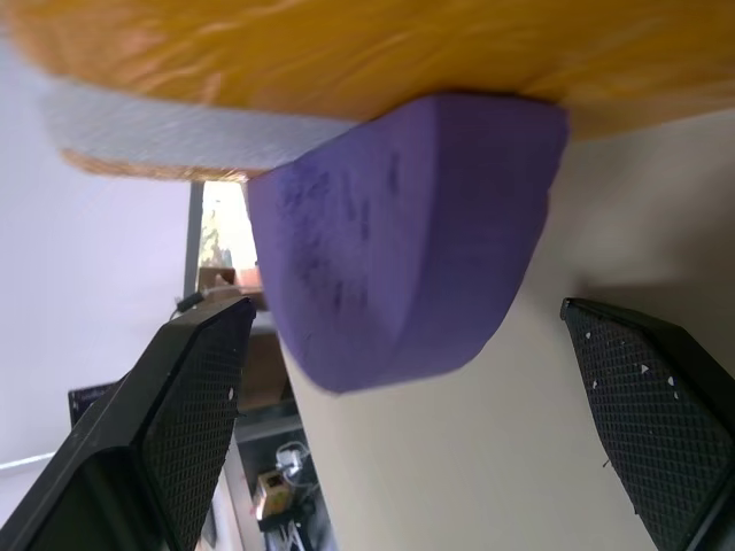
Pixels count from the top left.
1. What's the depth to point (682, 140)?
3.1 in.
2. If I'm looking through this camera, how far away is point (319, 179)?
3.4 in.
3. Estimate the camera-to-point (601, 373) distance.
3.4 in.
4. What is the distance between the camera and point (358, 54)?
2.2 in.
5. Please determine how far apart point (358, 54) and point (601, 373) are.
2.8 in.
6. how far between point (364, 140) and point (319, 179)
0.6 in.
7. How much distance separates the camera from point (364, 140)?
2.8 in.
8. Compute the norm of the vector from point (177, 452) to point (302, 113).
2.1 in.
